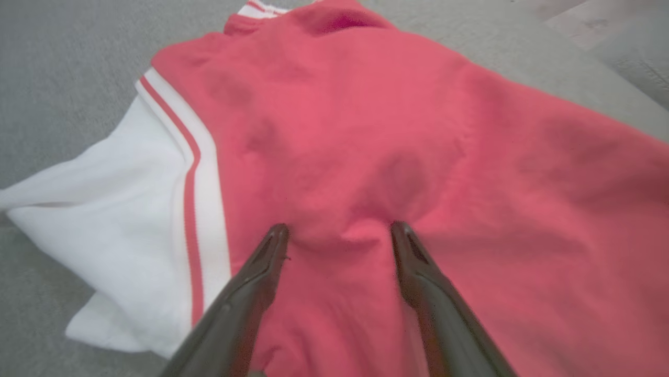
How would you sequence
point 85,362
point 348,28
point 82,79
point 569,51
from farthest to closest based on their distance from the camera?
point 569,51 → point 82,79 → point 348,28 → point 85,362

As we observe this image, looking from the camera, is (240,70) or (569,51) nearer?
(240,70)

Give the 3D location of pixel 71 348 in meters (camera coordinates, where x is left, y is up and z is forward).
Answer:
(0.115, -0.069, 0.101)

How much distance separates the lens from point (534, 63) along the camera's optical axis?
18.8 centimetres

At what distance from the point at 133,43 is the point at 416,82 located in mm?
212

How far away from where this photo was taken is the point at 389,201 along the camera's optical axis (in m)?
0.099

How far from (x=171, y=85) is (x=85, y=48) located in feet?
0.463

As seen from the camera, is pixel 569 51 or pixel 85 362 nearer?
pixel 85 362

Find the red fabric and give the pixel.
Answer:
(366, 104)

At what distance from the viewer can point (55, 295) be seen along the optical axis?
0.368 ft

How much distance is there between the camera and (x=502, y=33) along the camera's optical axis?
210 millimetres

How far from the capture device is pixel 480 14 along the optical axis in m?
0.225

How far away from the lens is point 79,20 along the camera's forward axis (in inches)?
8.81

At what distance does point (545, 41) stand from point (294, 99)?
228 mm

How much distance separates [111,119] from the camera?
0.521ft

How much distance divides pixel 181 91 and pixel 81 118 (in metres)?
0.090

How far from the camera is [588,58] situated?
8.33 inches

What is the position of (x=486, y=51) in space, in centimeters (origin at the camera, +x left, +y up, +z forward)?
(-11.0, 9.9, 19.0)
